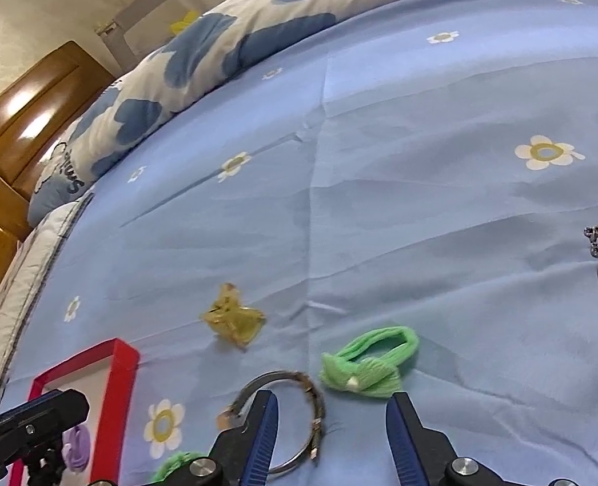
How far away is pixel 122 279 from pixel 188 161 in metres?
0.210

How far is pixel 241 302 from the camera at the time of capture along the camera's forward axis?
0.821 feet

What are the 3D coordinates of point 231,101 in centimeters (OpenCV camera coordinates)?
(-12.8, -27.0, 62.0)

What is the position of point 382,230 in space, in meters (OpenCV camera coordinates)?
(0.054, -0.009, 0.225)

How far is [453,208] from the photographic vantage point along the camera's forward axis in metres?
0.208

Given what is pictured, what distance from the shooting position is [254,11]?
25.96 inches

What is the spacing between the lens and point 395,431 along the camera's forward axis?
9.6 cm

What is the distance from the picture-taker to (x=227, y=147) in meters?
0.462

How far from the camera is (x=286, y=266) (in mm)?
249

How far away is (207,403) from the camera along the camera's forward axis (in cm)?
20.5

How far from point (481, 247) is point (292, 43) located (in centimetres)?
65.6

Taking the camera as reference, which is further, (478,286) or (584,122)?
(584,122)

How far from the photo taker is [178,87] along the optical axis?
0.749 m

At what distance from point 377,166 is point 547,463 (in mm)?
234

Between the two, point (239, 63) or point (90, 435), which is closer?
point (90, 435)

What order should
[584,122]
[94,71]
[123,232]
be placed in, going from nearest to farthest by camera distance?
[584,122] < [123,232] < [94,71]

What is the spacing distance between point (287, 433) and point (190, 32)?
889 millimetres
